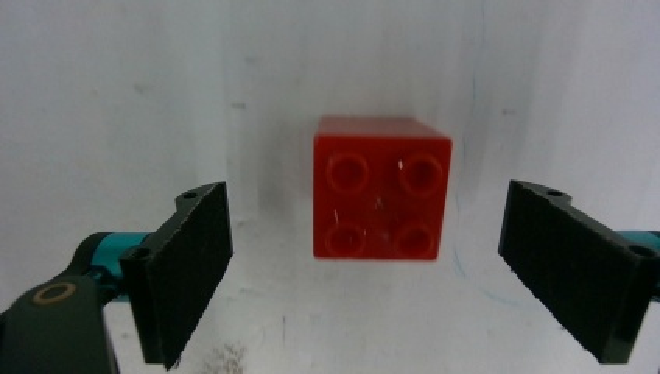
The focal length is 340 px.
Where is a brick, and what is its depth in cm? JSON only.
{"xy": [382, 189], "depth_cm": 7.5}
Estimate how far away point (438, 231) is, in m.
0.078
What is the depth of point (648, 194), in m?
0.117
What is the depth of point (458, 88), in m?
0.108
